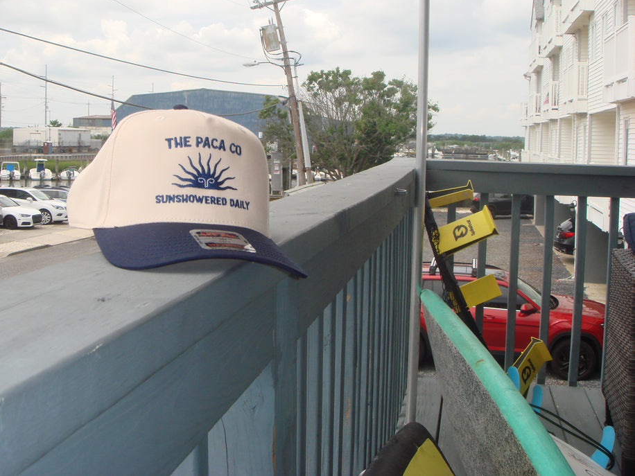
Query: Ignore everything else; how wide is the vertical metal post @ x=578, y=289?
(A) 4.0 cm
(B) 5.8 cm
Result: (A) 4.0 cm
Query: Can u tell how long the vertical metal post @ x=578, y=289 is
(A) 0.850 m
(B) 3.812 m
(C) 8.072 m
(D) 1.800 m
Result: (A) 0.850 m
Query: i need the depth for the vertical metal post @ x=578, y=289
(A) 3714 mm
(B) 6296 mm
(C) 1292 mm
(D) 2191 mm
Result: (A) 3714 mm
